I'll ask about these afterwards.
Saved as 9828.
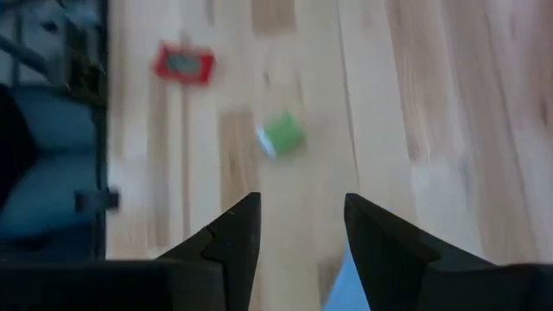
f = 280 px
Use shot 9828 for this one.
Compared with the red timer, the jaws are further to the right in the image.
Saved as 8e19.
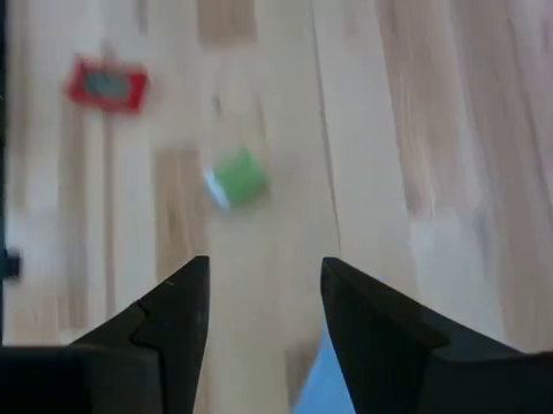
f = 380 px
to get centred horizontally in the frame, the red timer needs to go right.
